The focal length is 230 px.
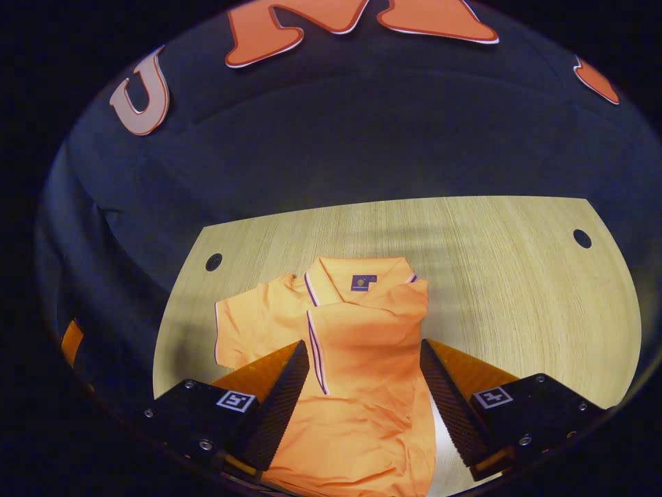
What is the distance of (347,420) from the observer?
0.187 metres

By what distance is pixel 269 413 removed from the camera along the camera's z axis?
0.066 meters

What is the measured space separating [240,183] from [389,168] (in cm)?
29.9

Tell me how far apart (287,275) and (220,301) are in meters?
0.154

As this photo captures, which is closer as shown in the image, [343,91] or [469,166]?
[343,91]

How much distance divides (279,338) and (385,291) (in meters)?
0.181

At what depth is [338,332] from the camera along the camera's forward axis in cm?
29.0

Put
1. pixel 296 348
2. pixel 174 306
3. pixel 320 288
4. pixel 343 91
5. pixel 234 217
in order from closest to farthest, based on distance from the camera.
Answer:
pixel 296 348 < pixel 343 91 < pixel 320 288 < pixel 174 306 < pixel 234 217

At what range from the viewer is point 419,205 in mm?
420

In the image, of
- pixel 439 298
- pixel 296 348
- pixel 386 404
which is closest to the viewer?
pixel 296 348

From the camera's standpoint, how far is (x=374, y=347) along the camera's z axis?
25.9cm

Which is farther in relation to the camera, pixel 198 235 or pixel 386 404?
pixel 198 235

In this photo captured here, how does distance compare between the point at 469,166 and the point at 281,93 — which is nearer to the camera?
the point at 281,93

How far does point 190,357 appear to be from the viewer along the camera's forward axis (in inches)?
12.57

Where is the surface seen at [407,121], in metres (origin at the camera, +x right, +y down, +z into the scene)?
(0.105, -0.213, 0.260)

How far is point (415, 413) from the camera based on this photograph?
0.590ft

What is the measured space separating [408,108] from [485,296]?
329mm

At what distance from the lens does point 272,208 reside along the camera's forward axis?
19.68 inches

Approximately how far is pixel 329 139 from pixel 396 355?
370 millimetres

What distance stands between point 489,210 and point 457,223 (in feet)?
0.299

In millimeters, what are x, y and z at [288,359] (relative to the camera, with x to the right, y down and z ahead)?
(-28, 77, 119)

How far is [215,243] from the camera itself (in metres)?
0.518

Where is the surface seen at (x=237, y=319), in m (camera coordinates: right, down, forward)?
(-0.167, 0.139, 0.347)
